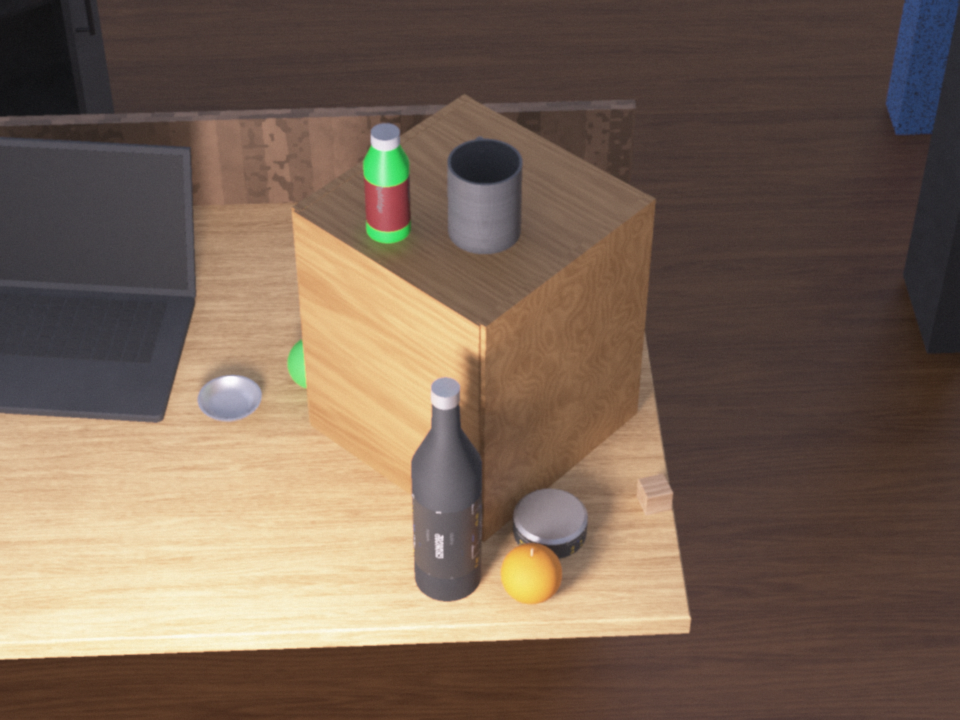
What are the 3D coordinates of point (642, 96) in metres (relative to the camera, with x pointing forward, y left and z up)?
(4.250, -0.354, 0.574)

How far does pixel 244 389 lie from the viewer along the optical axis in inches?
95.01

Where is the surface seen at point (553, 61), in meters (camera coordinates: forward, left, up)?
(4.343, -0.164, 0.664)

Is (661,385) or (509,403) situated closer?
(509,403)

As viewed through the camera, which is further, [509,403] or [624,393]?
[624,393]

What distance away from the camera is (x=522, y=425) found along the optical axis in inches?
85.76

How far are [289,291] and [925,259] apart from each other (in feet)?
5.084

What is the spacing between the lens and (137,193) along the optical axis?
8.108 ft

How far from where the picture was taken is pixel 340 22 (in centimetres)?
444.9

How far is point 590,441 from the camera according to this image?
233.3cm

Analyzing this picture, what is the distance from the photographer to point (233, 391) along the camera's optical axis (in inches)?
95.07

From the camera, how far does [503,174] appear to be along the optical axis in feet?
6.910

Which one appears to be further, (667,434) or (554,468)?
(667,434)

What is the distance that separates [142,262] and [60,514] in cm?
39.1

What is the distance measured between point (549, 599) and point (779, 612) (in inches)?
44.58

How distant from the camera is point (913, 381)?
11.873 ft

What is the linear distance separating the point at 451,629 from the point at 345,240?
0.446 m
